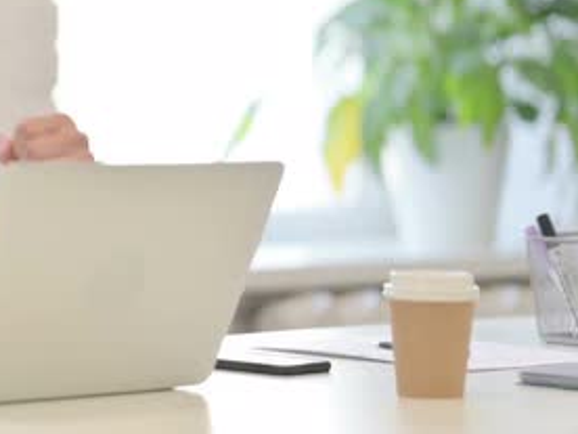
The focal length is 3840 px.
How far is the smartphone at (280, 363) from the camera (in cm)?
369.9
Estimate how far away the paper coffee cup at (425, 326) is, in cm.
350.0
